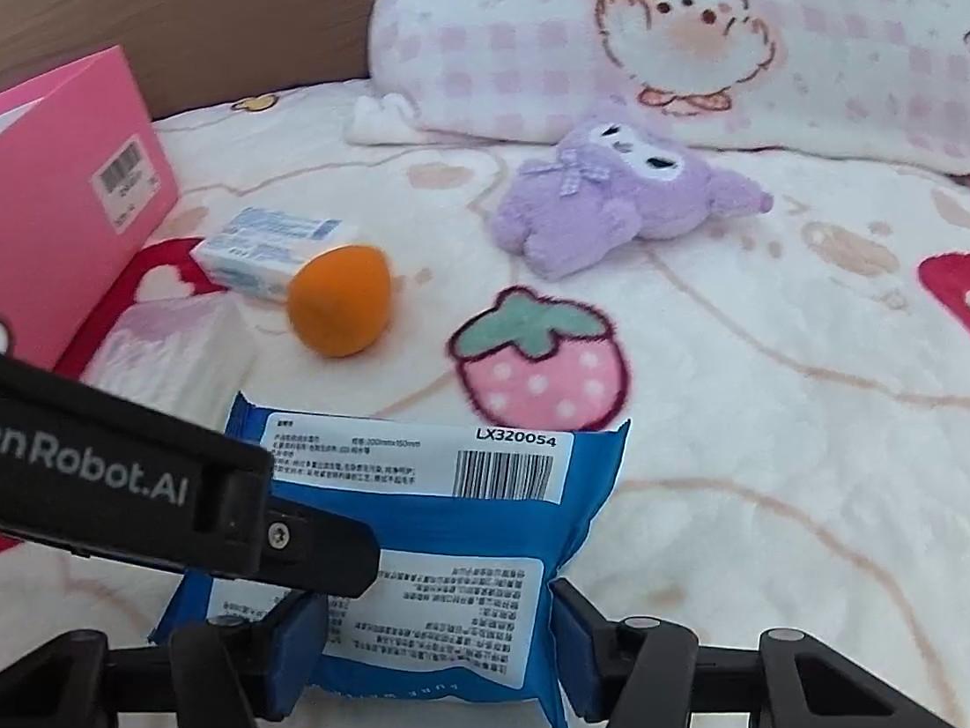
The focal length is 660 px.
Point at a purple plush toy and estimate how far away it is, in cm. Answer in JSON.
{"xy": [621, 191], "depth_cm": 24.4}
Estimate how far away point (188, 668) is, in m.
0.08
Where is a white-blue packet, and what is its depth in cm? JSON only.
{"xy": [273, 249], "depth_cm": 28.3}
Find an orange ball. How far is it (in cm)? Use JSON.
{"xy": [340, 302], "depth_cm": 24.0}
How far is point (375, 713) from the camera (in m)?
0.16
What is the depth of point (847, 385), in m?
0.20
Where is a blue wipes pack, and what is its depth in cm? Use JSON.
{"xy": [438, 508], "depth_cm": 14.5}
